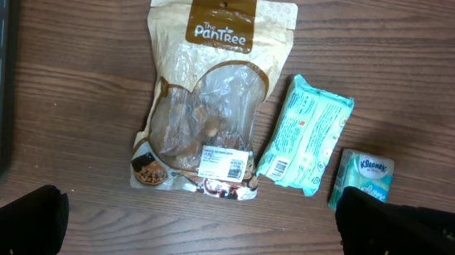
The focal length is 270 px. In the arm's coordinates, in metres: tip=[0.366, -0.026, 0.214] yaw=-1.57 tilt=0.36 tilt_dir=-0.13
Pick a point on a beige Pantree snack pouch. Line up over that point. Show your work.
Beige Pantree snack pouch: at (222, 38)
Spot straight below the gripper: (183, 119)
Gap right in the picture: about 0.039 m
Gap up in the picture: about 0.085 m
Picture right, in the arm's axes = (cos(yaw), sin(yaw)) = (cos(-1.57), sin(-1.57)) = (0.001, -1.000)
Picture up, in the arm's axes = (-sin(yaw), cos(yaw)) = (1.000, 0.001)
Move = gap right * picture right + gap up * picture up = 0.039 * (0.001, -1.000) + 0.085 * (1.000, 0.001) = (0.085, -0.039) m
New position = tip + move = (0.366, -0.026) + (0.085, -0.039) = (0.451, -0.065) m
Distance to move = sqrt(0.085^2 + (-0.039)^2) = 0.094 m
Lined up already (within 0.02 m)? 0.094 >= 0.02, so no
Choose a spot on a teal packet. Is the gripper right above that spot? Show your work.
Teal packet: at (317, 110)
Spot straight below the gripper: (183, 119)
Gap right in the picture: about 0.144 m
Gap up in the picture: about 0.010 m
Picture right, in the arm's axes = (cos(yaw), sin(yaw)) = (cos(-1.57), sin(-1.57)) = (0.001, -1.000)
Picture up, in the arm's axes = (-sin(yaw), cos(yaw)) = (1.000, 0.001)
Move = gap right * picture right + gap up * picture up = 0.144 * (0.001, -1.000) + 0.010 * (1.000, 0.001) = (0.010, -0.144) m
New position = tip + move = (0.366, -0.026) + (0.010, -0.144) = (0.376, -0.170) m
Distance to move = sqrt(0.010^2 + (-0.144)^2) = 0.144 m
Lined up (within 0.02 m)? 0.144 >= 0.02, so no
